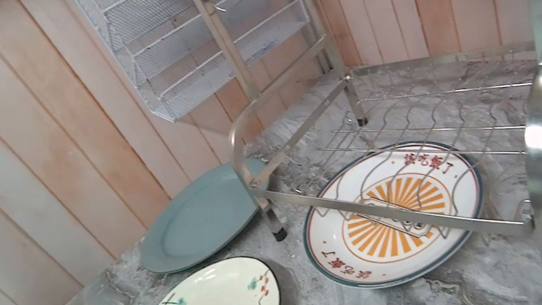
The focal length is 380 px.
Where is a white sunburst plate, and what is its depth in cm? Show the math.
Pixel: (415, 176)
Edge pixels: (308, 253), (480, 177)
Size in pixels = √((480 − 308)² + (253 − 177)²) = 188 px
Physical size ≈ 21.3 cm
Depth = focal length × physical size ÷ size in pixels = 380 × 21.3 ÷ 188 = 43.1 cm
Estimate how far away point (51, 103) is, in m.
0.62
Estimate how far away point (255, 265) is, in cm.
44.8
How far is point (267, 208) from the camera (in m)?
0.50
